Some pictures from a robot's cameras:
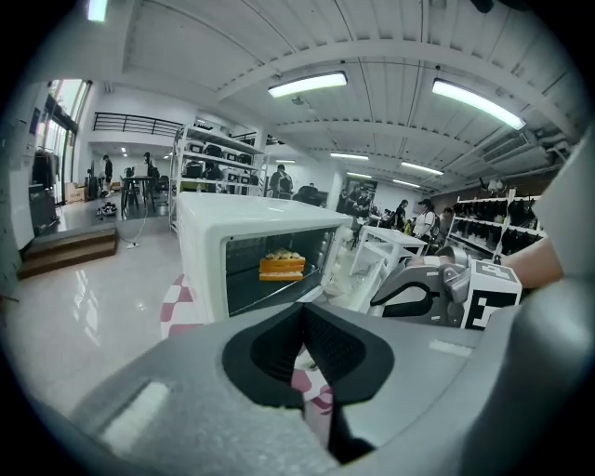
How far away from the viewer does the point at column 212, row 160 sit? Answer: 2.04m
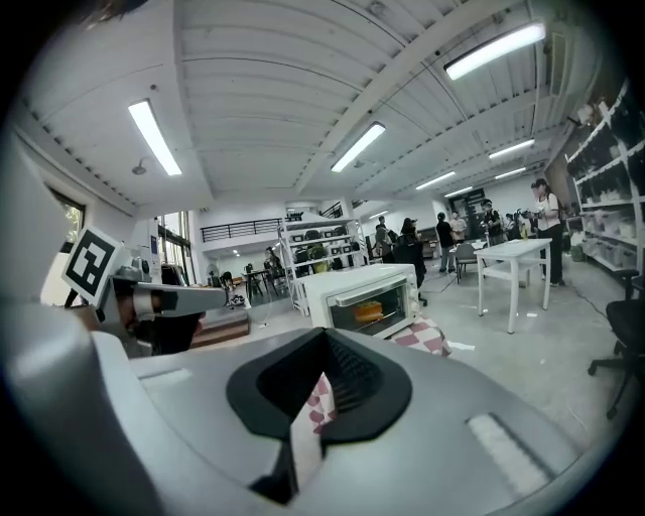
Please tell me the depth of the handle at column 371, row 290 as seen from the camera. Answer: 0.45m
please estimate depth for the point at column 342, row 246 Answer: 3.51m
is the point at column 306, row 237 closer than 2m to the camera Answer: no
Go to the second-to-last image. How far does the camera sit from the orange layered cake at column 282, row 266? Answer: 0.33m
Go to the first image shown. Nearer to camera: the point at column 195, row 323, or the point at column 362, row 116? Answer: the point at column 195, row 323
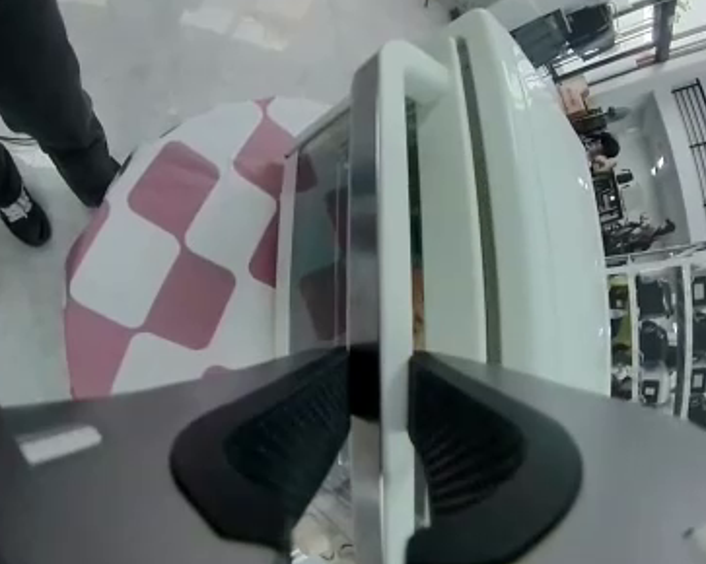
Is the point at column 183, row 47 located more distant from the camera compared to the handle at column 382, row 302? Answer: yes
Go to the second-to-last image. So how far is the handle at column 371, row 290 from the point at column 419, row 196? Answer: 5.43m
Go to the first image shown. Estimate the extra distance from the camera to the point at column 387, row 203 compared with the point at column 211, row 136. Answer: 2.53m
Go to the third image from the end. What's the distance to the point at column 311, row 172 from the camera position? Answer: 4.78m
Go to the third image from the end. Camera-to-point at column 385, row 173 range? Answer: 4.24m
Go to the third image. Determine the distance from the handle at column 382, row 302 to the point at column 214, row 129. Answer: 0.28m
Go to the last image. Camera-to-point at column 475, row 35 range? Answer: 0.11m
